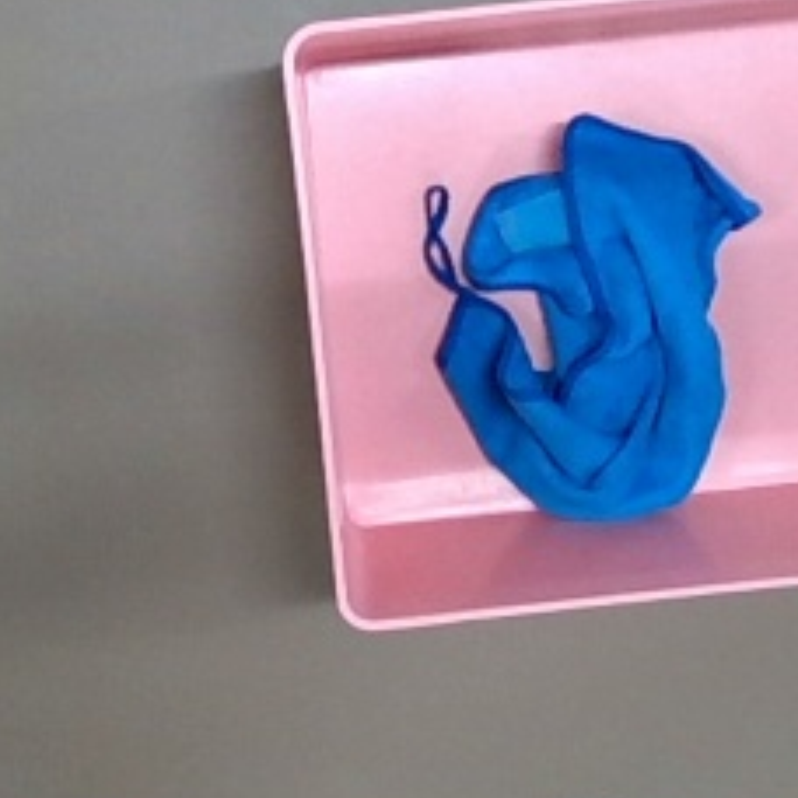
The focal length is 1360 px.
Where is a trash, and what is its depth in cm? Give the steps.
Pixel: (607, 341)
Endpoints: (538, 506), (608, 120)
Size in pixels = √((608 - 538)² + (506 - 120)²) = 392 px
Actual size ≈ 17.7 cm
Depth = focal length · actual size / size in pixels = 1360 · 17.7 / 392 = 61.4 cm
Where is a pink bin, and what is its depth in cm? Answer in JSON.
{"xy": [698, 551], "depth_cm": 58.9}
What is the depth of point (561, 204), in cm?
59.6
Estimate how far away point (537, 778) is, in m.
0.67
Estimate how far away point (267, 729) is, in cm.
66.7
